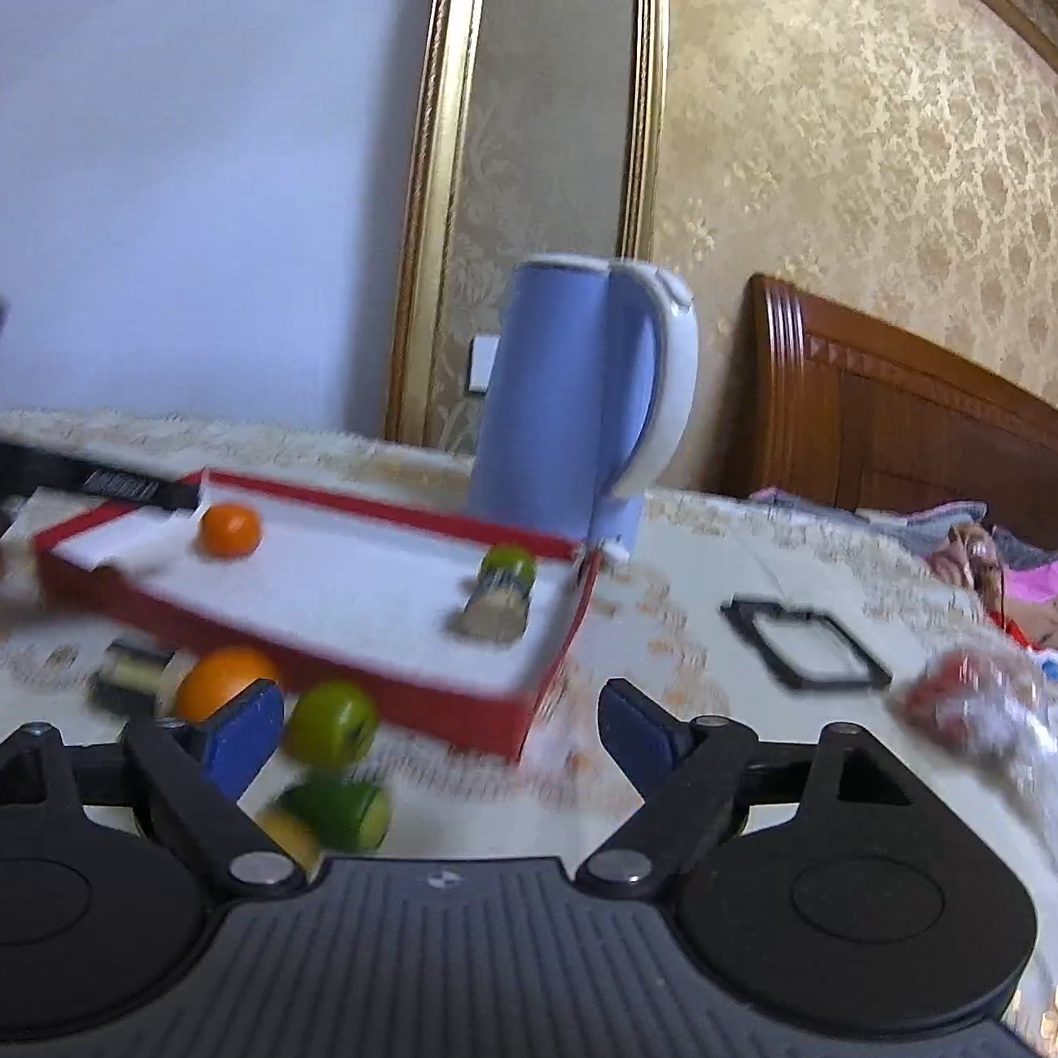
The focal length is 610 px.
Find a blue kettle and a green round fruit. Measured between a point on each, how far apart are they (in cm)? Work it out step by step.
Blue kettle: pixel (595, 362), depth ≈ 42.2 cm
Green round fruit: pixel (505, 556), depth ≈ 37.7 cm
Difference across the image ≈ 15.8 cm
Depth difference = 42.2 - 37.7 = 4.5 cm
Total distance = sqrt(difference across the image^2 + depth difference^2) = sqrt(15.8^2 + 4.5^2) = 16.4 cm
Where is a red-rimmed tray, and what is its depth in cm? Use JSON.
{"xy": [351, 586], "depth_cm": 38.5}
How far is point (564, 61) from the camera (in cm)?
80.0
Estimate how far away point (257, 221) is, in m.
0.96
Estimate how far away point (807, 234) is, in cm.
95.0
